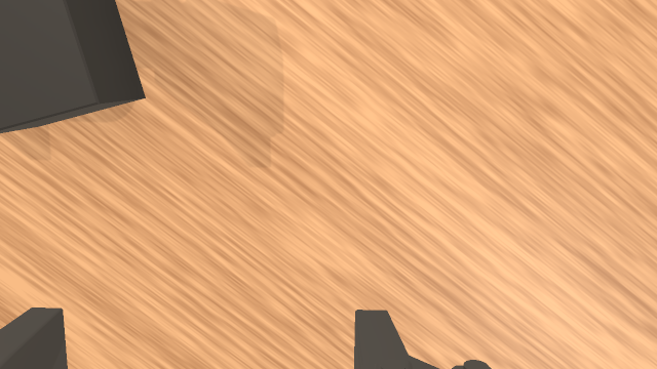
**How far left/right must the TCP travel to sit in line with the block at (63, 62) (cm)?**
Roughly 5.0 cm left.

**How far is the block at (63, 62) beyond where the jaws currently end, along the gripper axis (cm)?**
The block at (63, 62): 4.9 cm.

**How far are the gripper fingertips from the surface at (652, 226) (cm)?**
Around 17.3 cm, I'd say.

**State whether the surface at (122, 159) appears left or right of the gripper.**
That's left.

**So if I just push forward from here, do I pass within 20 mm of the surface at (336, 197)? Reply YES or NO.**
NO.

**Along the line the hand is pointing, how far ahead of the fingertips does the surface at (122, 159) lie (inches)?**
Looks like 3.6 in.

